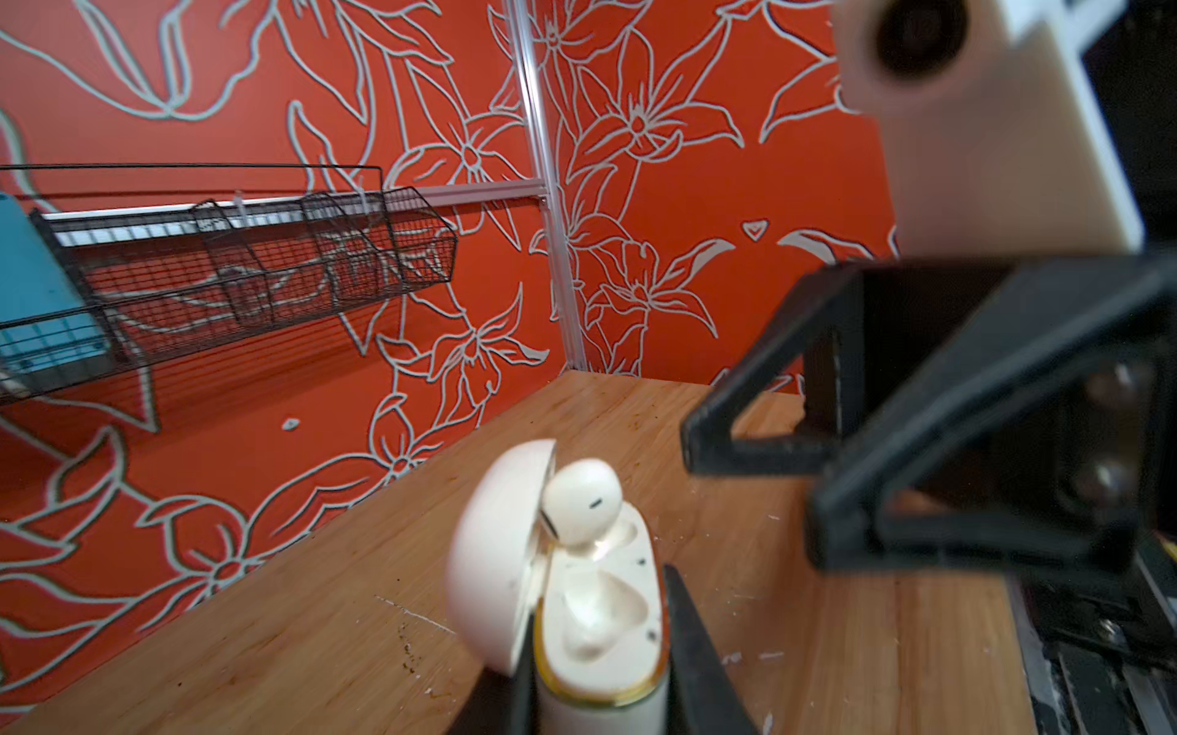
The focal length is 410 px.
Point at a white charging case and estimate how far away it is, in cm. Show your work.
Position in the image: (594, 595)
Endpoints: (445, 587), (662, 587)
Span in the image = 662 - 445 = 217 px
Actual span ~ 3.8 cm
Depth = focal length * actual span / span in the image = 410 * 3.8 / 217 = 7.2 cm
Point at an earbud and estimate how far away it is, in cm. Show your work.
Position in the image: (582, 491)
Endpoints: (545, 526), (618, 478)
Span in the image = sqrt((618 - 545)**2 + (526 - 478)**2) = 87 px
Actual span ~ 1.8 cm
Depth = focal length * actual span / span in the image = 410 * 1.8 / 87 = 8.5 cm
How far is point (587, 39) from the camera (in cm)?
77.0
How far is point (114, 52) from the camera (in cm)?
41.6
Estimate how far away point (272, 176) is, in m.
0.522
